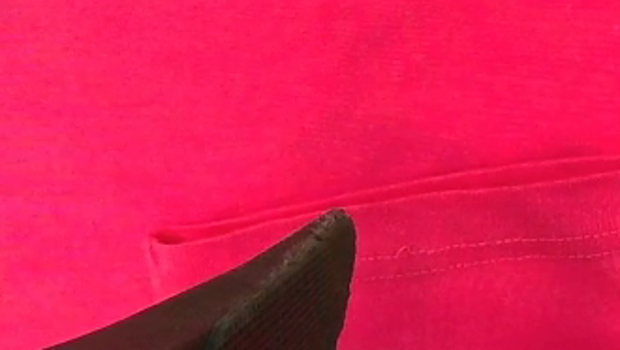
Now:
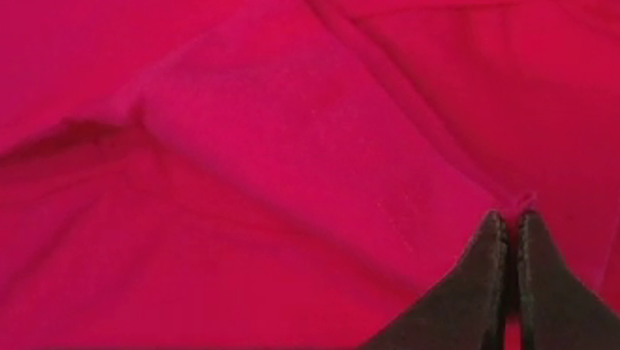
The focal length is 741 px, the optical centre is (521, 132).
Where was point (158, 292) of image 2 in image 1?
out of view
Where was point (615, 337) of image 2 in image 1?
on the gripper
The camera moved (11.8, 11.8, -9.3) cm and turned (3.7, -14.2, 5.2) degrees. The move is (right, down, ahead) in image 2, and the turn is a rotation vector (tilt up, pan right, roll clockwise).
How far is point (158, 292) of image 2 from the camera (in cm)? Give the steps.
Match in image 1: out of view, so can't triangulate
Estimated depth: about 32.7 cm
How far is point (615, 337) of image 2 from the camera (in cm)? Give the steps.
Match in image 1: it moves with the camera, so can't triangulate
Estimated depth: about 8.4 cm
